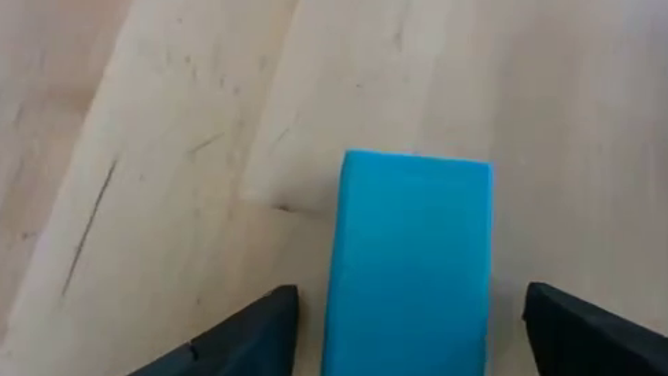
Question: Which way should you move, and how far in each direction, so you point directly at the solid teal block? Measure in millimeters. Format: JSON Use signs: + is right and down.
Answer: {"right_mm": -5, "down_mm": -10}

